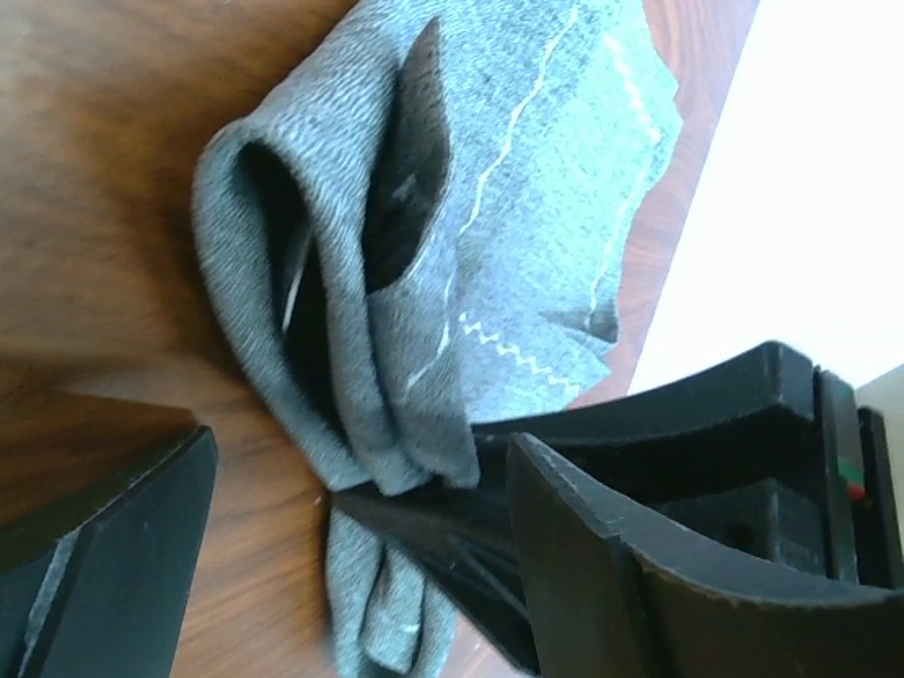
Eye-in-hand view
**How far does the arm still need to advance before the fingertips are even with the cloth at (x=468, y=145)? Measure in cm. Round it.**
Roughly 9 centimetres.

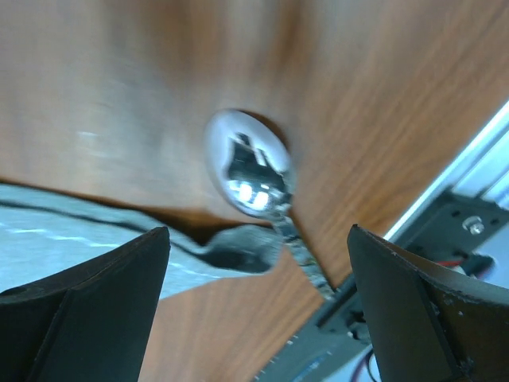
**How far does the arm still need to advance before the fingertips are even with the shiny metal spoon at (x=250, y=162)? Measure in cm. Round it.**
Roughly 4 centimetres.

